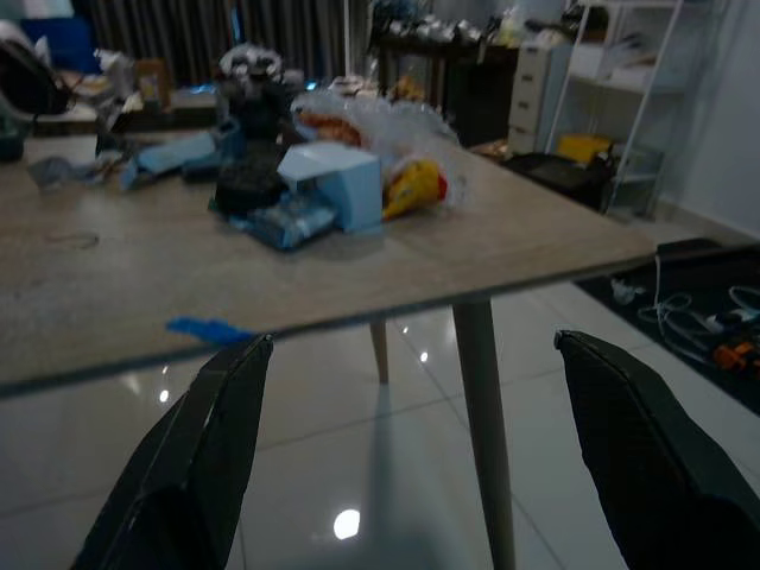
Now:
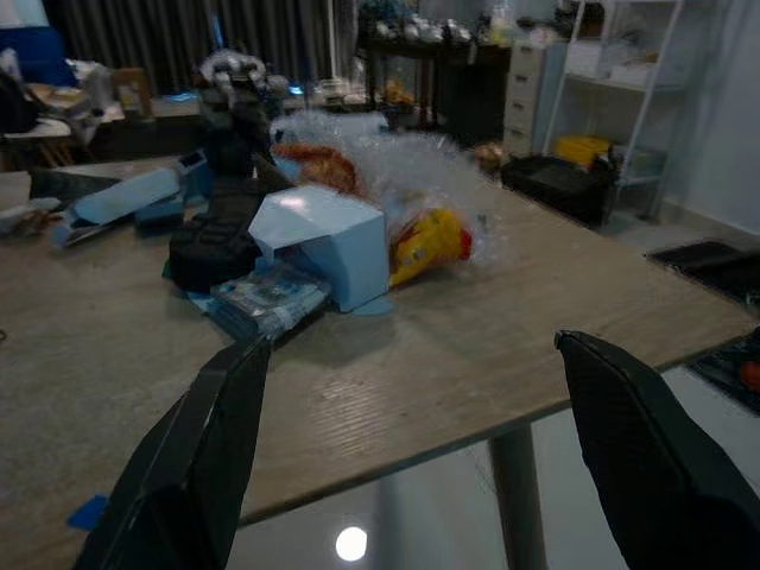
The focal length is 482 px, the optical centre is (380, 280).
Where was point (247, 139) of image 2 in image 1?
[274, 111]
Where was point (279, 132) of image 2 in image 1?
[298, 109]
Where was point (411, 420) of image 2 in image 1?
[391, 290]
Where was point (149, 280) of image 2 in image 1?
[198, 211]
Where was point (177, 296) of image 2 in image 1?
[221, 221]
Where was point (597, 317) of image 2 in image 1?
[539, 241]
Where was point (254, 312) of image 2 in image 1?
[282, 223]
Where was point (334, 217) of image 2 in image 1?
[341, 161]
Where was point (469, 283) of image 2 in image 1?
[445, 219]
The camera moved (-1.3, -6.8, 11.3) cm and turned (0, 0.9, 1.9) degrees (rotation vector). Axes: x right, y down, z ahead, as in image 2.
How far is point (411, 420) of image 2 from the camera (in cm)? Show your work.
Match in image 1: (391, 290)
Lens distortion: small
With the camera's turn undone = (391, 290) rotated by (0, -0.9, -1.9) degrees = (384, 290)
Shift in y = 290 - 420 = -130 px
Pixels from centre = 290 - 280 = 10 px
Depth = (focal length * move down - pixels from centre * move ahead) / shift = (482 * (-6.8) - 10 * 11.3) / (-130) = (-3277.6 - 113) / (-130) = -3390.6 / (-130) = 26.1 cm
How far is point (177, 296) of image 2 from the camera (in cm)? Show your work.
Match in image 1: (221, 221)
Lens distortion: small
With the camera's turn undone = (221, 221) rotated by (0, -0.9, -1.9) degrees = (211, 226)
Shift in y = 226 - 296 = -70 px
Pixels from centre = 226 - 280 = -54 px
Depth = (focal length * move down - pixels from centre * move ahead) / shift = (482 * (-6.8) - (-54) * 11.3) / (-70) = (-3277.6 - (-610.2)) / (-70) = -2667.4 / (-70) = 38.1 cm
